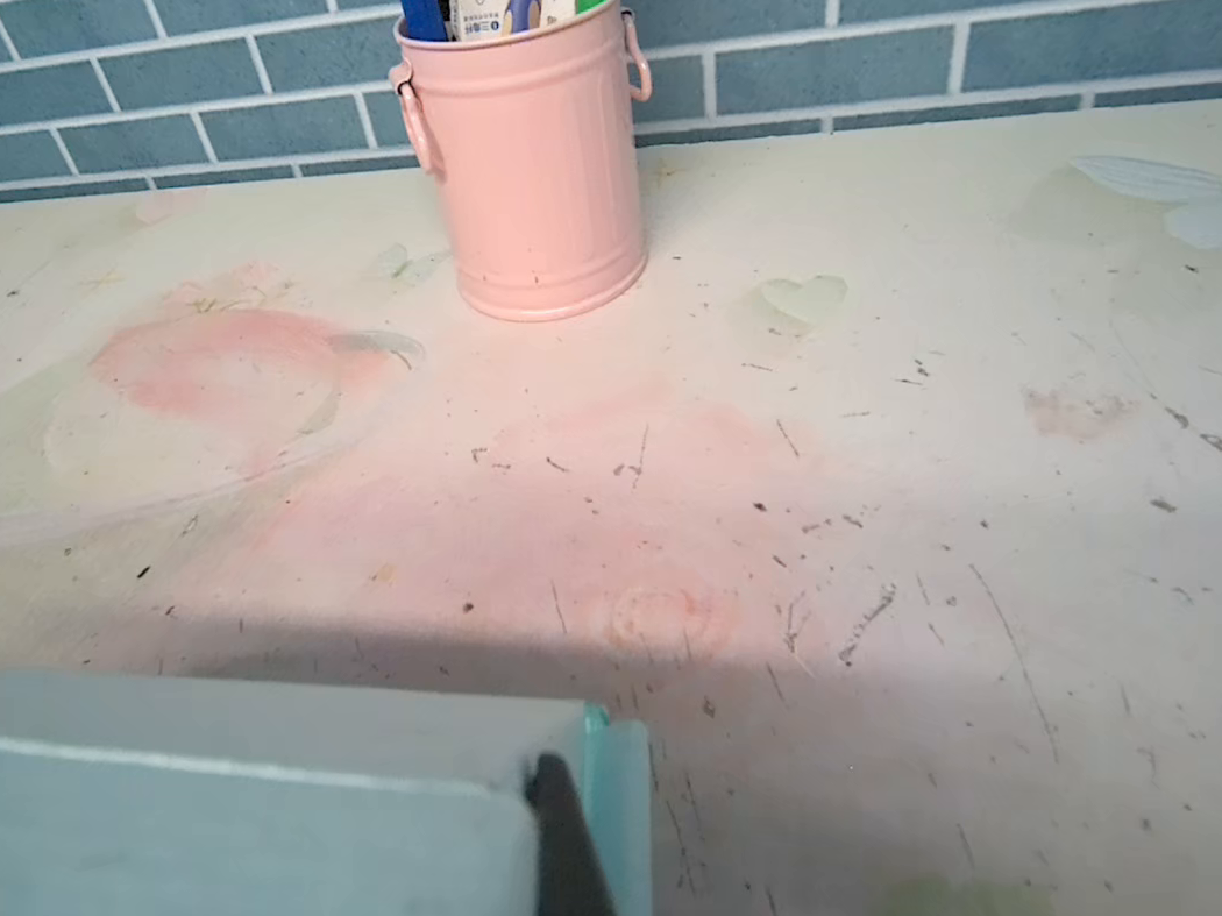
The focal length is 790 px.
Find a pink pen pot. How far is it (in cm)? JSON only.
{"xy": [517, 109], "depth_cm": 30.3}
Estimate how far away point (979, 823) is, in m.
0.174
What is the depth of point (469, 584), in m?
0.251
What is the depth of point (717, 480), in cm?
26.6
